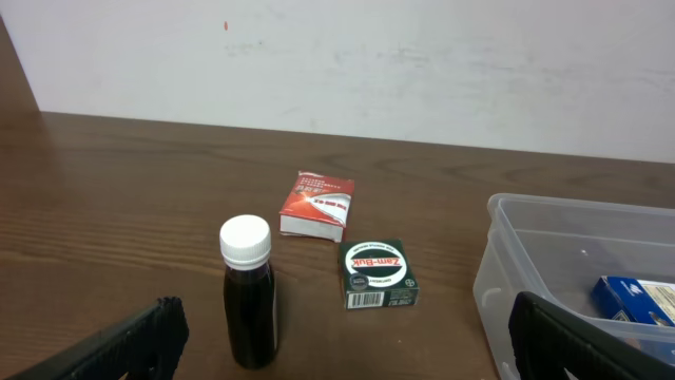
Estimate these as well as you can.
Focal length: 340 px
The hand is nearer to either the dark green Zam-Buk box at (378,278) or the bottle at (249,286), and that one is the bottle.
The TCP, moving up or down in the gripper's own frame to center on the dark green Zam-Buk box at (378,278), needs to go 12.5 cm down.
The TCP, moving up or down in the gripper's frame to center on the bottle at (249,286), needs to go 7.1 cm down.
